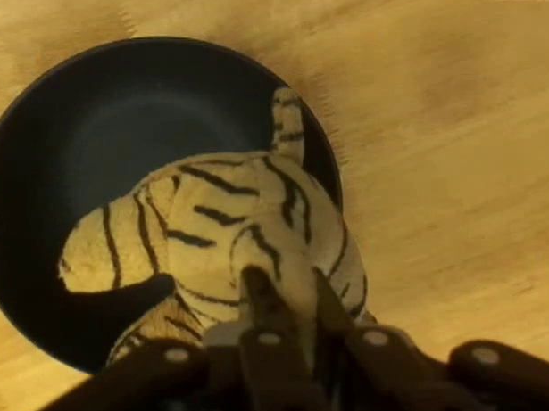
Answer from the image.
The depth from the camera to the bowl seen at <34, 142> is 30.8 cm.
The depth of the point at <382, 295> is 40.9 cm.
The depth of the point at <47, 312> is 32.0 cm.
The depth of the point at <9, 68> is 32.3 cm.
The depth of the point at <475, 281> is 41.7 cm.
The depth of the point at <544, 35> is 37.1 cm.
